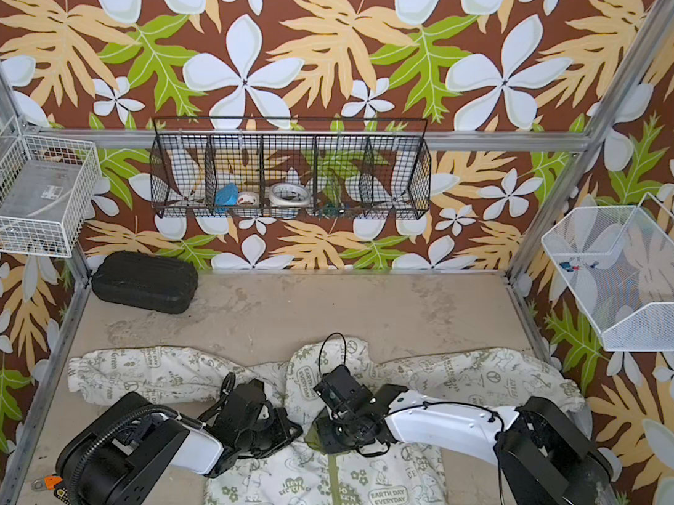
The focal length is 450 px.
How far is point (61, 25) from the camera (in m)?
0.801
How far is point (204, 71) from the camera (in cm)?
85.3
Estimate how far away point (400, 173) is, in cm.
99.9
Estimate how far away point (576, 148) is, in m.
0.963
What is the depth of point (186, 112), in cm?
92.4
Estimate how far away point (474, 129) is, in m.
0.956
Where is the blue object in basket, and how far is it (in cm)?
(227, 196), 94.7 cm
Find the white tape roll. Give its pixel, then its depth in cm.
(280, 194), 100.1 cm
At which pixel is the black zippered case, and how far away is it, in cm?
(157, 282), 114.0 cm
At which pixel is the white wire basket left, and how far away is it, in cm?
(35, 194), 88.0 cm
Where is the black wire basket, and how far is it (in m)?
(381, 168), 0.994 m
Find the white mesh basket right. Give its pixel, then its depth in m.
(644, 282), 0.828 m
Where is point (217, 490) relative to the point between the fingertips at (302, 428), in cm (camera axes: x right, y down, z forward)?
-16.5, 9.8, -7.8
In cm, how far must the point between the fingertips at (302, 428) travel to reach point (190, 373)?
27.8
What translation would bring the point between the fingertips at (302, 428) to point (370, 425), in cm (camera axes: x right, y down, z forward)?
8.5, -7.2, -27.1
